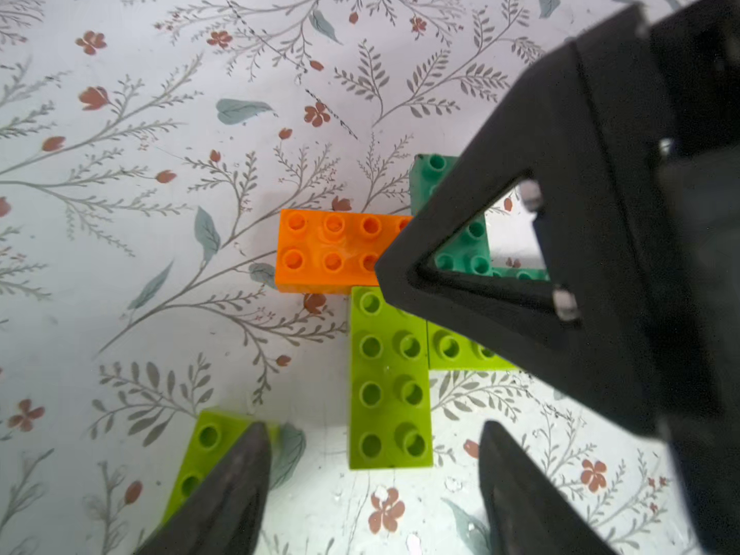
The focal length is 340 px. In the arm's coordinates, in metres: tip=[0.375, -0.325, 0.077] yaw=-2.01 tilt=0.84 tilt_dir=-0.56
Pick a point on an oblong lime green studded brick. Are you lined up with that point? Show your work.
Oblong lime green studded brick: at (389, 382)
Where the gripper would land if lowered vertically: (366, 423)
Gap right in the picture ≈ 0.009 m
Gap up in the picture ≈ 0.014 m
Picture right, in the arm's axes = (cos(yaw), sin(yaw)) = (cos(-2.01), sin(-2.01)) = (-0.425, -0.905)
Picture up, in the arm's axes = (-sin(yaw), cos(yaw)) = (0.905, -0.425)
Move = gap right × picture right + gap up × picture up = 0.009 × (-0.425, -0.905) + 0.014 × (0.905, -0.425) = (0.009, -0.014) m
Goal = tip + move = (0.375, -0.325) + (0.009, -0.014) = (0.384, -0.339) m
Length of the move = √(0.009² + (-0.014)²) = 0.017 m
Lined up (within 0.02 m)? 0.017 < 0.02, so yes
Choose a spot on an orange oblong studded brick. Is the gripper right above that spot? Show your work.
Orange oblong studded brick: at (332, 250)
Where the gripper would land if lowered vertically: (366, 423)
Gap right in the picture ≈ -0.015 m
Gap up in the picture ≈ 0.065 m
Picture right, in the arm's axes = (cos(yaw), sin(yaw)) = (cos(-2.01), sin(-2.01)) = (-0.425, -0.905)
Picture up, in the arm's axes = (-sin(yaw), cos(yaw)) = (0.905, -0.425)
Move = gap right × picture right + gap up × picture up = -0.015 × (-0.425, -0.905) + 0.065 × (0.905, -0.425) = (0.065, -0.014) m
Goal = tip + move = (0.375, -0.325) + (0.065, -0.014) = (0.440, -0.339) m
Length of the move = √(0.065² + (-0.014)²) = 0.066 m
Lined up (within 0.02 m)? 0.066 ≥ 0.02, so no
